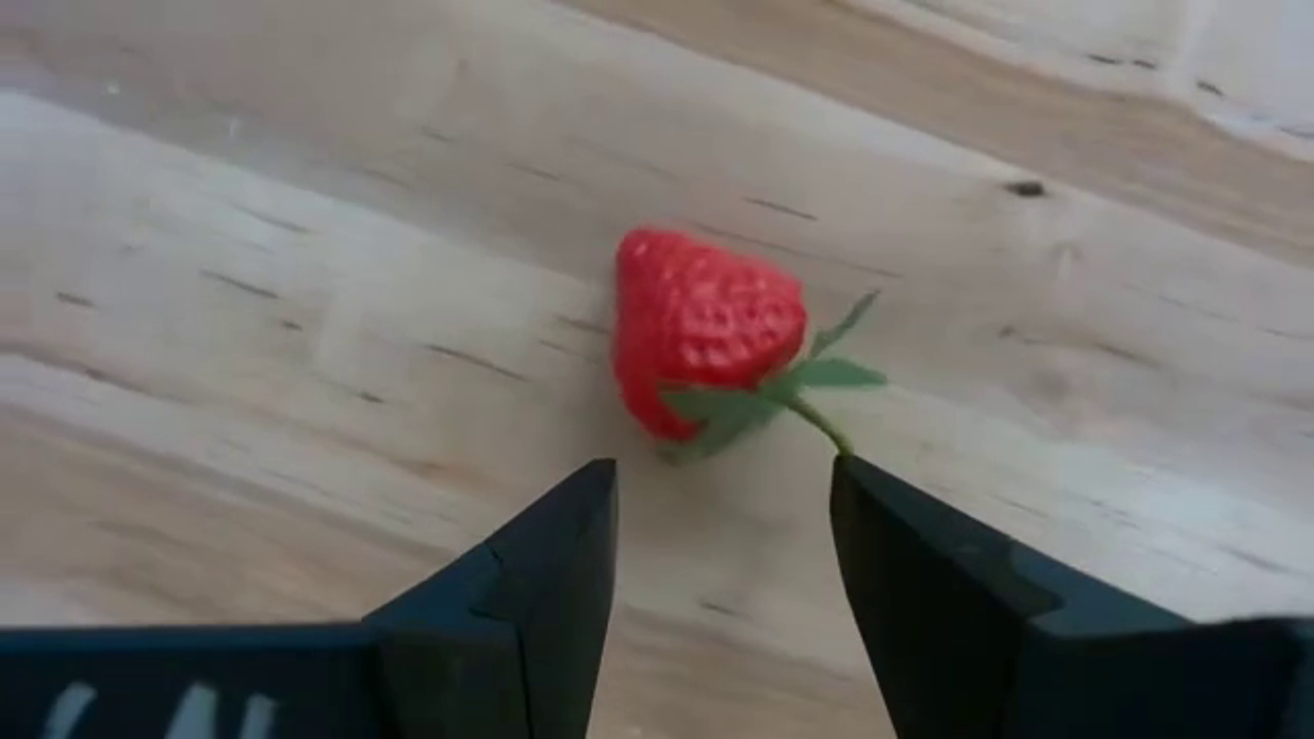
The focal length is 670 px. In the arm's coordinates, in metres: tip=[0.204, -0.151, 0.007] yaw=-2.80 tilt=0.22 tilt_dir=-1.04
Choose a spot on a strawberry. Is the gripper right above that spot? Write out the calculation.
Strawberry: at (709, 335)
Where the gripper would land: (728, 450)
Offset right in the image ≈ -0.004 m
Offset up in the image ≈ 0.024 m
Image right, in the arm's axes = (cos(yaw), sin(yaw)) = (cos(-2.80), sin(-2.80)) = (-0.942, -0.335)
Image up, in the arm's axes = (-sin(yaw), cos(yaw)) = (0.335, -0.942)
Move = offset right · image right + offset up · image up = -0.004 · (-0.942, -0.335) + 0.024 · (0.335, -0.942) = (0.012, -0.021) m
Target = tip + move = (0.204, -0.151) + (0.012, -0.021) = (0.216, -0.172) m
Length of the move = √(0.012² + (-0.021)²) = 0.024 m
Lined up (within 0.02 m)? 0.024 ≥ 0.02, so no
